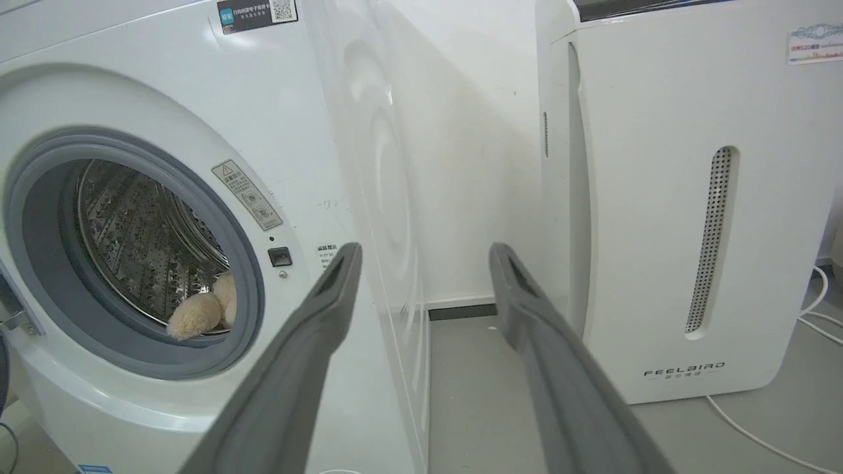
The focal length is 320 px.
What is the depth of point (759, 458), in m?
0.494
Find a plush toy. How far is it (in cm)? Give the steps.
Pixel: (197, 315)
Edge pixels: (185, 300), (201, 333)
Span in the image = √((201 − 185)² + (333 − 300)²) = 37 px
Physical span ≈ 5.9 cm
Depth = focal length × physical span ÷ span in the image = 320 × 5.9 ÷ 37 = 51.0 cm
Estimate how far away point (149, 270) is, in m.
0.675
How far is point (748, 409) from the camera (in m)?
0.570
